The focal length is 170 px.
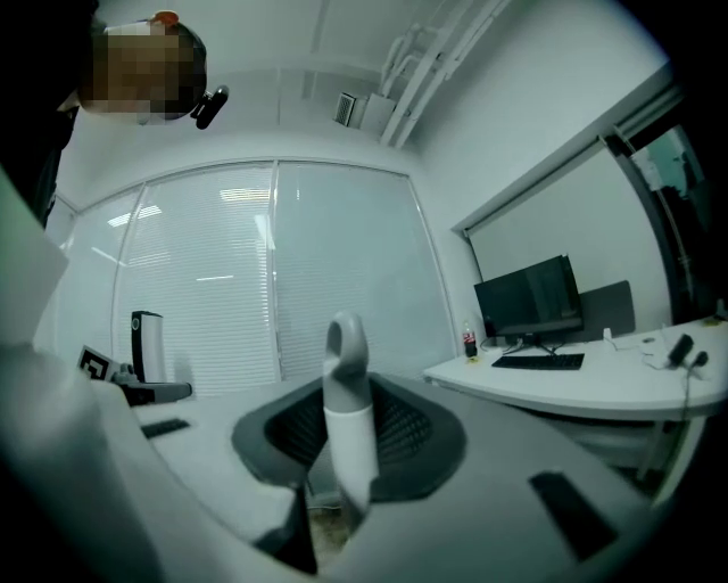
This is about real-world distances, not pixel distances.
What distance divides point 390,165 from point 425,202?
48.0cm

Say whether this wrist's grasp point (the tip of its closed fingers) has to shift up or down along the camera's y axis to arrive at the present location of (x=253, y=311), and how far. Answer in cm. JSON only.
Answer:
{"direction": "down", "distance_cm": 5.7}

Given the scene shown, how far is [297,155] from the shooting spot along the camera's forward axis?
3.708 feet

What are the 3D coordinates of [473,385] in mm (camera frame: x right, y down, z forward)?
(512, 419, 615)

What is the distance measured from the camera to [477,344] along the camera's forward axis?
1156 millimetres

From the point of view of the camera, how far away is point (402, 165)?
142.9 cm

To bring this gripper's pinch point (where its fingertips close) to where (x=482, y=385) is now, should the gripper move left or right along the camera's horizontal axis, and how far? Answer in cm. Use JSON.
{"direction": "right", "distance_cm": 53.7}

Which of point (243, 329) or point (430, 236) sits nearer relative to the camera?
point (243, 329)

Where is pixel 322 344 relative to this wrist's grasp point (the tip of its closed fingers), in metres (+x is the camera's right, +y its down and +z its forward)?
(-0.181, 0.237, 0.782)

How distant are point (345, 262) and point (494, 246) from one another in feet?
3.850

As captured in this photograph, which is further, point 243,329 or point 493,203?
point 493,203

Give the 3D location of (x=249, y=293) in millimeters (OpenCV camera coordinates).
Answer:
(-575, 15, 830)

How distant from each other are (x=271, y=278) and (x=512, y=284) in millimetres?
1354

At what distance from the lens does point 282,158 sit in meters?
1.071

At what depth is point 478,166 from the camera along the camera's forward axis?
98.6cm

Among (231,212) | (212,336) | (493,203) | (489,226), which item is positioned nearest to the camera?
(212,336)

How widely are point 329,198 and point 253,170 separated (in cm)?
63.1

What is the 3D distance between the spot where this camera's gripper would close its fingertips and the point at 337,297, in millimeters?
872

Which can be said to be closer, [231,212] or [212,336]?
[212,336]

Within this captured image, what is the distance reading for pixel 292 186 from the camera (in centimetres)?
106.2

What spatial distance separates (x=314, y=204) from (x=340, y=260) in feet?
1.452

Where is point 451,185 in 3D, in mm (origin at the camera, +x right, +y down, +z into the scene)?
(831, -938, 1277)

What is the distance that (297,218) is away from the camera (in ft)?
3.334

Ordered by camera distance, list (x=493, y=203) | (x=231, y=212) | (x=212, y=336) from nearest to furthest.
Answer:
(x=212, y=336) < (x=231, y=212) < (x=493, y=203)

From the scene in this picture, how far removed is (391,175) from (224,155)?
56.81 inches

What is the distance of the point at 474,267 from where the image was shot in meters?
1.354

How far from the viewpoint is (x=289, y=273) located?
0.924 m
